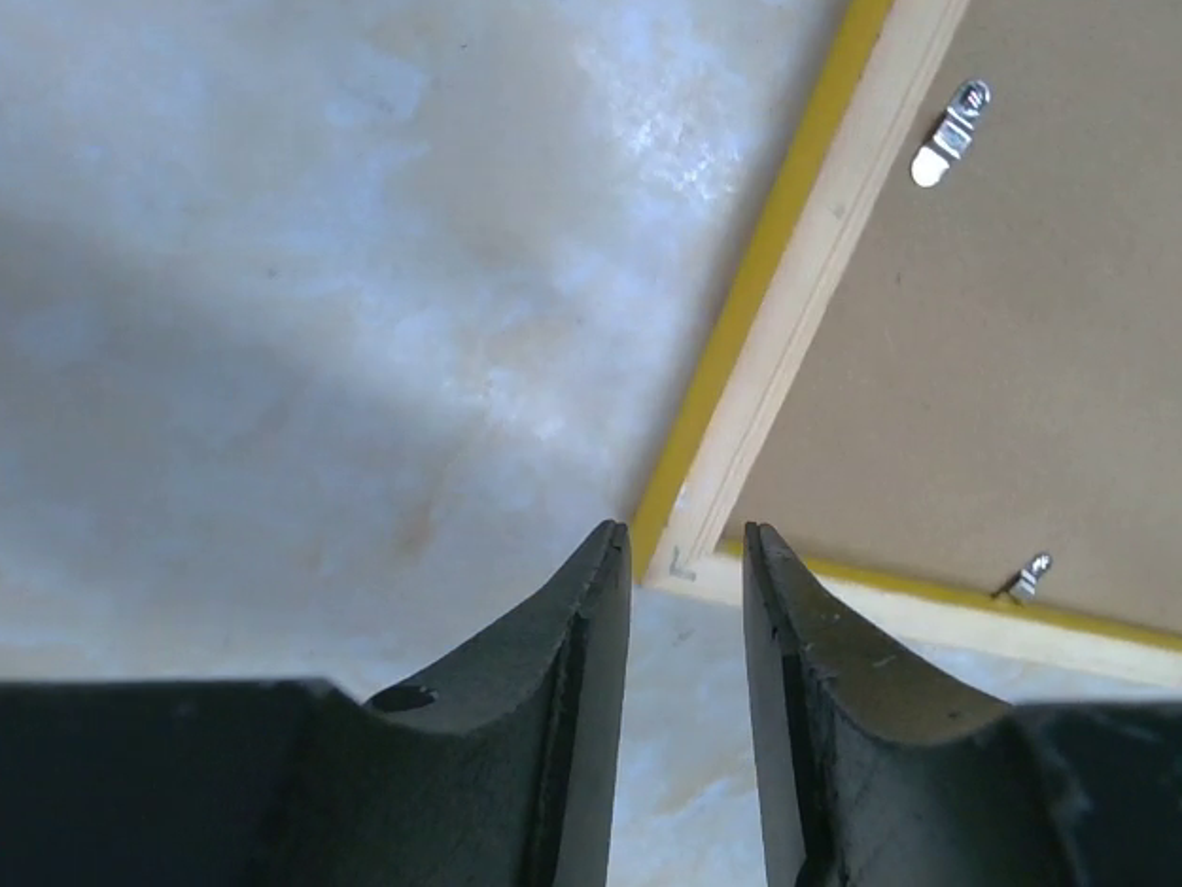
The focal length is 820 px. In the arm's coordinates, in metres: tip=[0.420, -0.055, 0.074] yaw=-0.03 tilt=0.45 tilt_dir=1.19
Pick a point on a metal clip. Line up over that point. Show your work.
Metal clip: pixel (946, 144)
Spot straight below the gripper: (645, 409)
Offset right in the picture ≈ 0.066 m
Offset up in the picture ≈ 0.062 m
Picture right, in the arm's axes = (cos(yaw), sin(yaw)) = (cos(-0.03), sin(-0.03)) = (1.000, -0.030)
Picture up, in the arm's axes = (-sin(yaw), cos(yaw)) = (0.030, 1.000)
Move = offset right × picture right + offset up × picture up = 0.066 × (1.000, -0.030) + 0.062 × (0.030, 1.000) = (0.068, 0.060) m
New position = tip + move = (0.420, -0.055) + (0.068, 0.060) = (0.488, 0.005) m
Length of the move = √(0.068² + 0.060²) = 0.091 m
Lined up before the move (within 0.02 m)? 0.091 ≥ 0.02, so no
